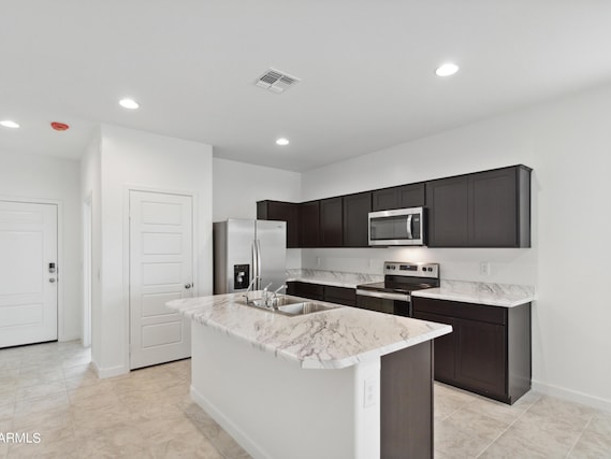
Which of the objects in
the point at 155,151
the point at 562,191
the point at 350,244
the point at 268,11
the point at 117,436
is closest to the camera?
the point at 268,11

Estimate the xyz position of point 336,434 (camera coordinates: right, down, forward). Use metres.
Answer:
(0.15, 1.00, 1.70)

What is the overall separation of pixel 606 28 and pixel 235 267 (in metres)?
3.95

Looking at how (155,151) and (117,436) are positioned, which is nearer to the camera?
(117,436)

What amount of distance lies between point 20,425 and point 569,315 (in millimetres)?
4630

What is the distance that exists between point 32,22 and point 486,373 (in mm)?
4182

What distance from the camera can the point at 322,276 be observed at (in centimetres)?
558

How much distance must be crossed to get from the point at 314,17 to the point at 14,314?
18.3 ft

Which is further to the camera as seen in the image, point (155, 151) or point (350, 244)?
point (350, 244)

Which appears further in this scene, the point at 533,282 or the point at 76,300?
the point at 76,300

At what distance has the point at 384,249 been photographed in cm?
476

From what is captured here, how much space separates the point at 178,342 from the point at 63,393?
1205mm

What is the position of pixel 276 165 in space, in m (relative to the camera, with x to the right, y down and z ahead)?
(-0.47, -1.05, 5.66)

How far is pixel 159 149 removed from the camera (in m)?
4.11

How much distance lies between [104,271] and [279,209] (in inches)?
104

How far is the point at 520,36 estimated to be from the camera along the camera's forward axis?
2200mm

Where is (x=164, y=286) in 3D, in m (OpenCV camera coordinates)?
(-1.66, 0.67, 4.11)

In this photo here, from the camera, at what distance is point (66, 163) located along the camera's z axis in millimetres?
5306

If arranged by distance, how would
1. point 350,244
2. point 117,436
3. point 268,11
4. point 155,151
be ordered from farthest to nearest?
point 350,244, point 155,151, point 117,436, point 268,11

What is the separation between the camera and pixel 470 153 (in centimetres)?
381

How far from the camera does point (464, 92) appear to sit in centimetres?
302

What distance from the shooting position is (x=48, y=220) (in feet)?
16.9

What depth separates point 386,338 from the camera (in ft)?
5.89
